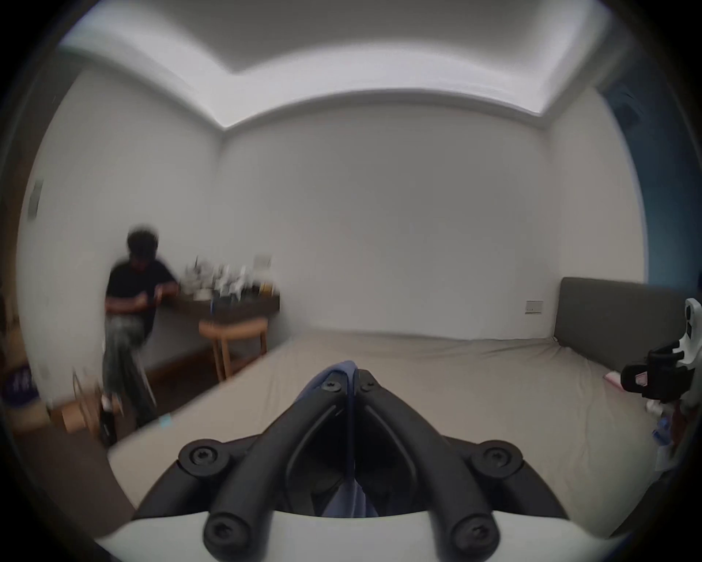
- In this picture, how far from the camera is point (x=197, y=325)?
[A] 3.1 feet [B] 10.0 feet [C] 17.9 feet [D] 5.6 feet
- [D]
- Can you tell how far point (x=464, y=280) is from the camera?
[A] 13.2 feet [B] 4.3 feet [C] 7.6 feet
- [B]
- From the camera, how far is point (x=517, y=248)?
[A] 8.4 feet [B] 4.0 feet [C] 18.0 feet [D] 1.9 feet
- [B]
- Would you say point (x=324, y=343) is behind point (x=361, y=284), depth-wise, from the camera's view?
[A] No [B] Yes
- [A]
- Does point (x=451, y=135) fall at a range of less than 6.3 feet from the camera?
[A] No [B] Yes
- [B]
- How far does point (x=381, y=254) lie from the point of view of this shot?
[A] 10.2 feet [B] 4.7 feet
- [B]
